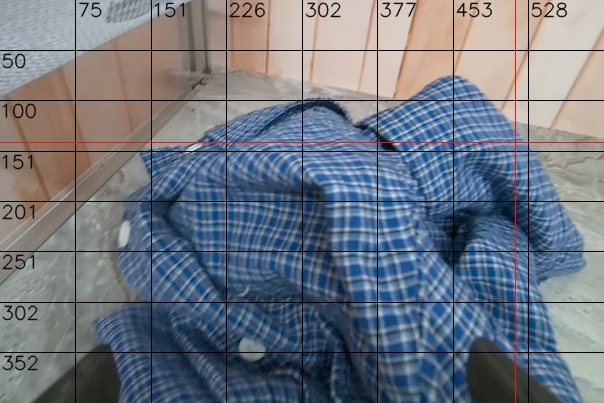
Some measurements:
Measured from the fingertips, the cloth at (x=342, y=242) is 36 mm away.
